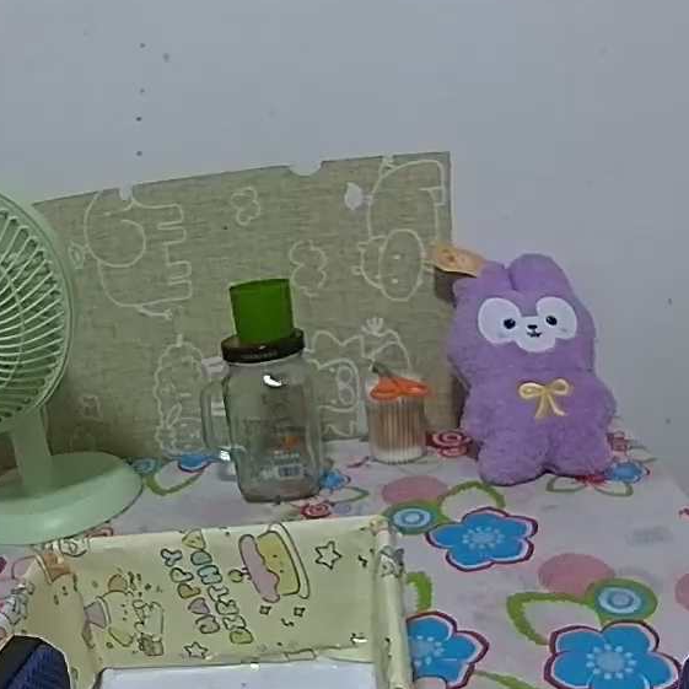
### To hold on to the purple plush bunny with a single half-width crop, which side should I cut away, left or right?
left

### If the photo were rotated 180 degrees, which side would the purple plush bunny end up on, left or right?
left

